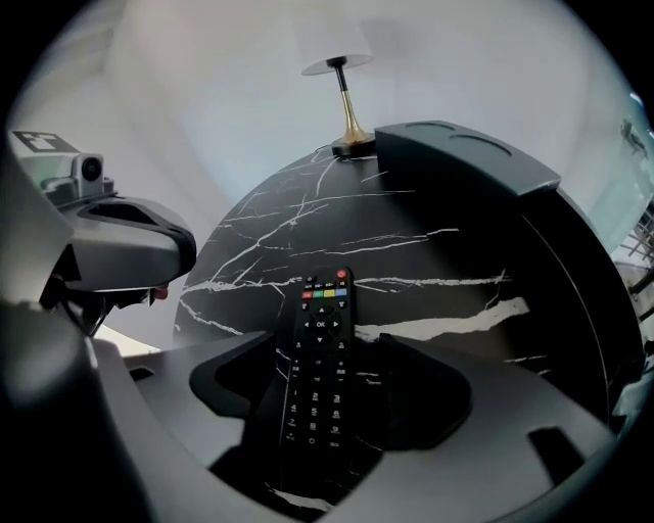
* **point (391, 277) range from camera:** 124 mm.
* **farther target (the black marble table at (307, 226), the black remote control at (319, 373)):** The black marble table.
* **point (314, 287) vs point (380, 218) farther:** Point (380, 218).
* **point-to-point distance the black marble table at (307, 226)–the black remote control at (319, 373):** 165 mm.
* **range offset point (400, 130) behind point (297, 369):** 81 mm.
* **point (197, 209) camera range:** 674 mm.
* **point (281, 304) observed depth:** 140 mm.
